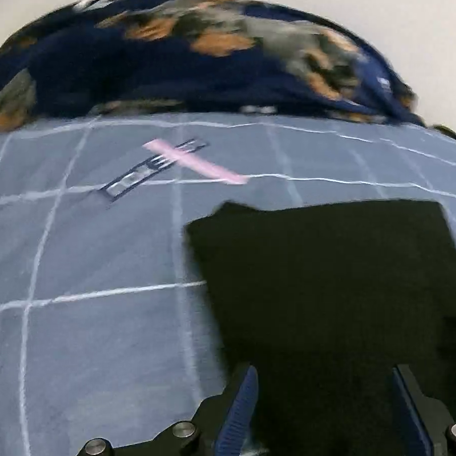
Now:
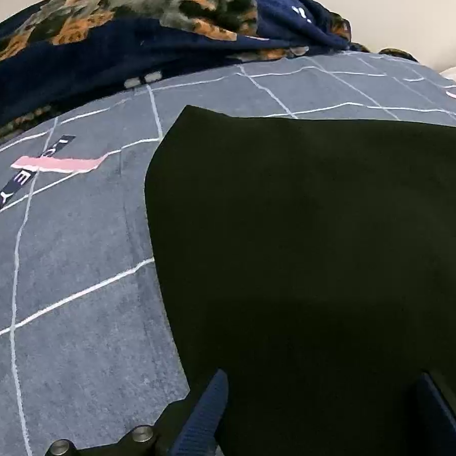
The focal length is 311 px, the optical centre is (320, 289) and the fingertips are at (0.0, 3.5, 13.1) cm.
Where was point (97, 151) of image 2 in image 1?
[237, 167]
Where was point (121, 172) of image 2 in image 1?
[264, 195]
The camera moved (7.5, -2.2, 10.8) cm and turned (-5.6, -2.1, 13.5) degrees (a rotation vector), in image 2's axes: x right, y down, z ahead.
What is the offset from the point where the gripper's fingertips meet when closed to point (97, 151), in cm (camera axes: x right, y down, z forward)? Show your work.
Same point in image 1: (237, 167)
Lens distortion: too large to triangulate
Depth by eye ≈ 18.9 cm
Right of the camera ≈ -18.5 cm
Down from the camera ≈ -11.4 cm
Offset = (right, down, depth) - fingertips = (-18.5, -11.4, 18.9) - (0.0, 3.5, 13.1) = (-18.5, -14.9, 5.8) cm
If I closed now, would that point be between the fingertips? no
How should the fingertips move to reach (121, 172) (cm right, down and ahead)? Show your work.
Same point in image 1: (264, 195)
Lens distortion: too large to triangulate
Depth by eye ≈ 18.0 cm
Right of the camera ≈ -14.5 cm
Down from the camera ≈ -8.5 cm
Offset = (right, down, depth) - fingertips = (-14.5, -8.5, 18.0) - (0.0, 3.5, 13.1) = (-14.5, -12.0, 4.9) cm
If I closed now, would that point be between the fingertips? no
